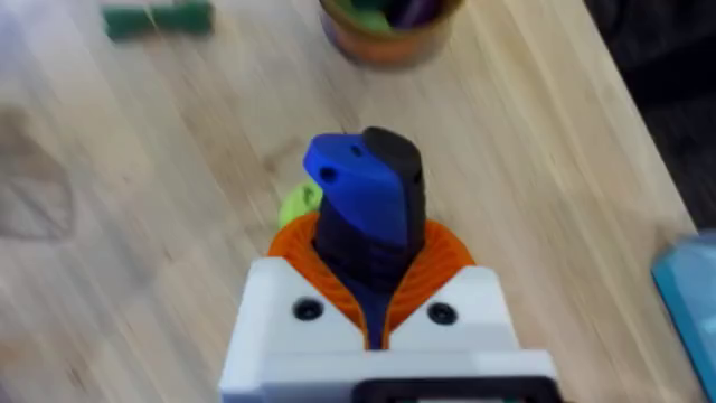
Query: The orange bucket located at (385, 38): more than 230mm from the lens or not?
Result: Yep
Query: depth from camera for the dark-green vegetable located at (157, 18)
(Unit: millimetres)
Result: 409
Query: Verify: the point at (119, 74) has smaller depth from the camera than the point at (610, 356).
Result: Yep
